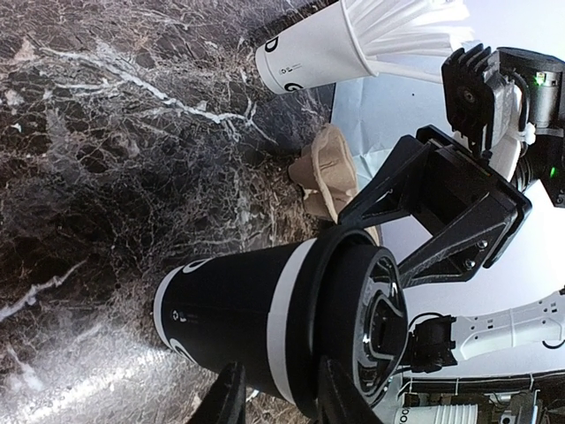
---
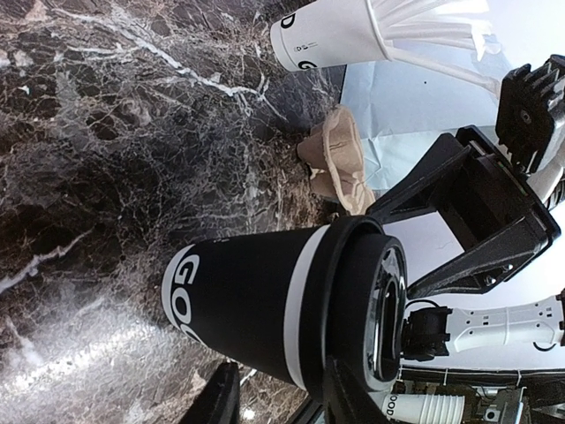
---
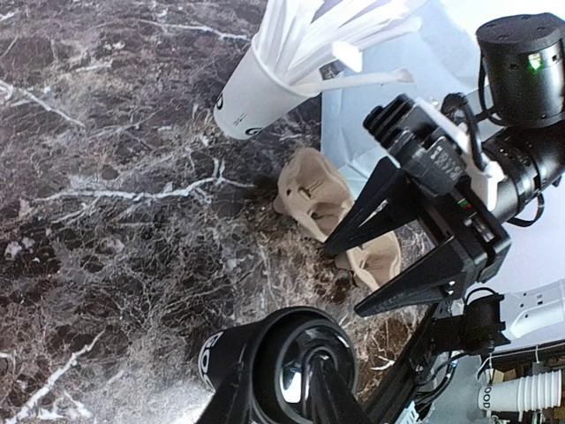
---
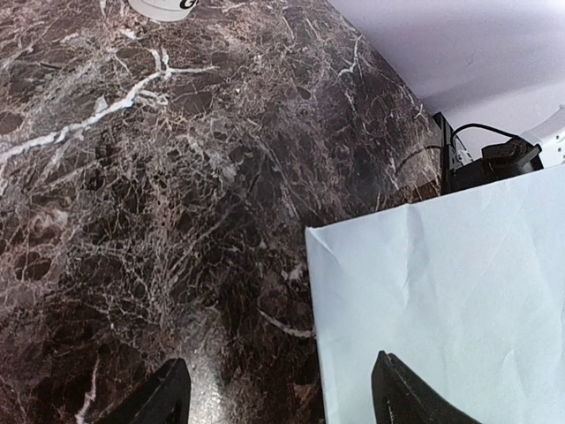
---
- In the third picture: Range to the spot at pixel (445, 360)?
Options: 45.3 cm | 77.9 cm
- 45.3 cm
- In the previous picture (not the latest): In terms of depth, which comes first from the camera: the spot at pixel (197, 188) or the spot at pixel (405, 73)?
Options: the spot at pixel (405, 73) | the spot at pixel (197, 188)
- the spot at pixel (405, 73)
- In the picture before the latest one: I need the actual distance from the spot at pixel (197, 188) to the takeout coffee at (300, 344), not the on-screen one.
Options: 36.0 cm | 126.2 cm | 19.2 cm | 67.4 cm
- 19.2 cm
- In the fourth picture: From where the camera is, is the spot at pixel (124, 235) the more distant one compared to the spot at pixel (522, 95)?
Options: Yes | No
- No
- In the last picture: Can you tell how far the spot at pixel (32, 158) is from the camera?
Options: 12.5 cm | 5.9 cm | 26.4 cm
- 12.5 cm
